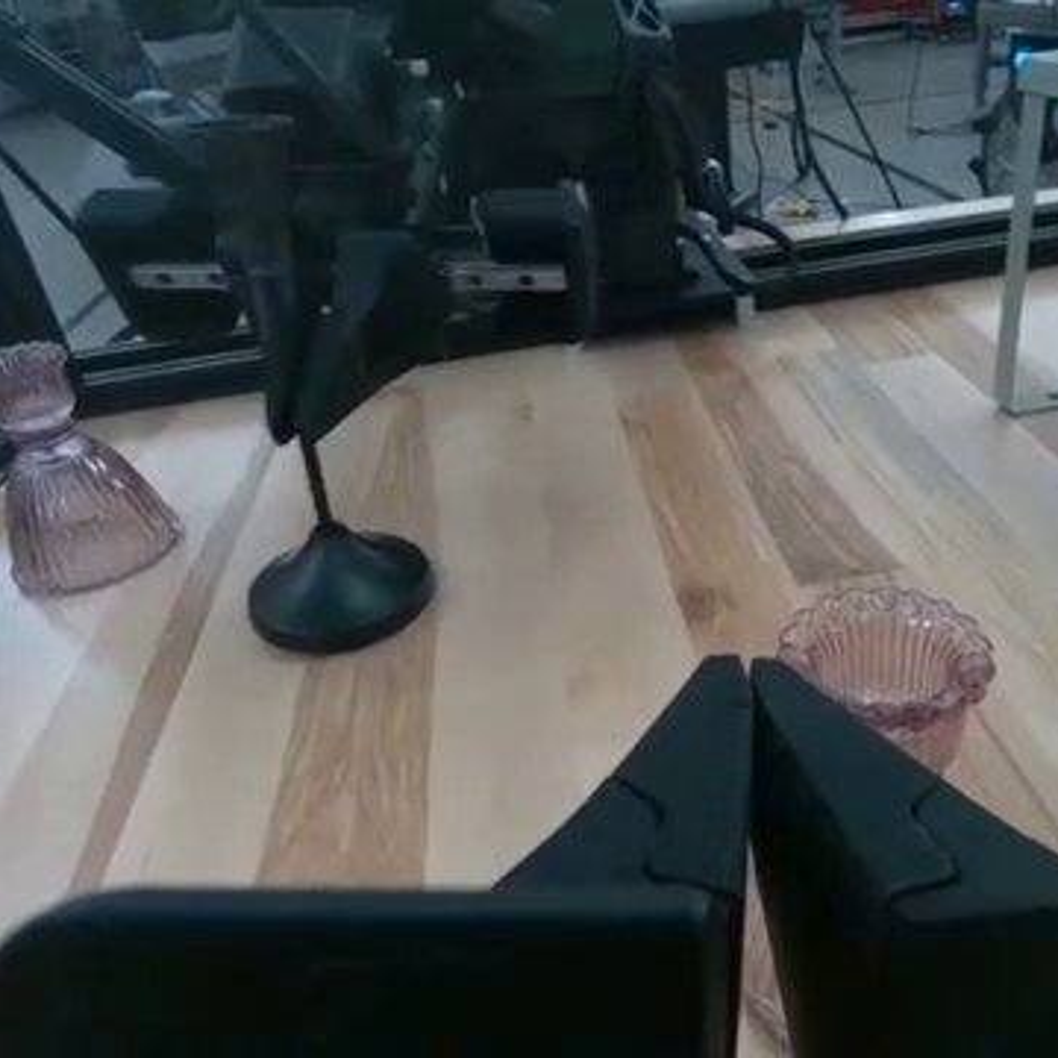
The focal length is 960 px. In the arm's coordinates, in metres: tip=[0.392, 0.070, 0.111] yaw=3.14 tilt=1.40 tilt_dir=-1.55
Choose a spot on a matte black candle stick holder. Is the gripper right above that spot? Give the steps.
Matte black candle stick holder: at (327, 559)
Going straight down, the gripper lands: below the picture
Offset right in the picture ≈ -0.147 m
Offset up in the picture ≈ 0.216 m
Picture right, in the arm's axes = (cos(yaw), sin(yaw)) = (cos(3.14), sin(3.14)) = (-1.000, 0.002)
Picture up, in the arm's axes = (-sin(yaw), cos(yaw)) = (-0.002, -1.000)
Move = offset right * picture right + offset up * picture up = -0.147 * (-1.000, 0.002) + 0.216 * (-0.002, -1.000) = (0.147, -0.216) m
Target = tip + move = (0.392, 0.070) + (0.147, -0.216) = (0.539, -0.146) m
Distance to move = sqrt(0.147^2 + (-0.216)^2) = 0.261 m
Lined up (within 0.02 m)? 0.261 >= 0.02, so no
